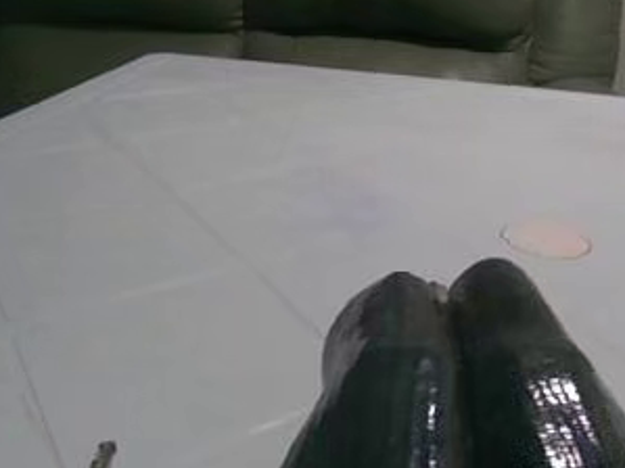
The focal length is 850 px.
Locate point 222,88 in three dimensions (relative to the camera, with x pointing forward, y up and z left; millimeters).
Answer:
(773, 128, 79)

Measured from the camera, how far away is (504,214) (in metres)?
0.481

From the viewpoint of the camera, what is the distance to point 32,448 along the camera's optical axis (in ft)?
0.877

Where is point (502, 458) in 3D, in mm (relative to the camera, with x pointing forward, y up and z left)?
(65, -18, -15)

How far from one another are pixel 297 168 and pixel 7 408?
0.954ft

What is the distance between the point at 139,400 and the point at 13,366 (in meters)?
0.051

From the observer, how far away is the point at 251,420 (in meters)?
0.285

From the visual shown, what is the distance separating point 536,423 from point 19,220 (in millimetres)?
409

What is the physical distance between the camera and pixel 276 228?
445 millimetres

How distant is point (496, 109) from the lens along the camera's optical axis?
78.7 centimetres

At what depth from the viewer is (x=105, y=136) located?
0.583 meters

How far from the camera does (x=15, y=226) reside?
430mm

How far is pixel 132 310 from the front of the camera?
355 mm

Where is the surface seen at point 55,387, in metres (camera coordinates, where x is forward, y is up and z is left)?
(0.300, -0.054, 0.089)

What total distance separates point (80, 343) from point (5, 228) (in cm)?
12.7

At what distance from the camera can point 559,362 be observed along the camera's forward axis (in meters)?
0.072

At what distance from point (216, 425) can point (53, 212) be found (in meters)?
0.213

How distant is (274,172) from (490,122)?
0.941 ft
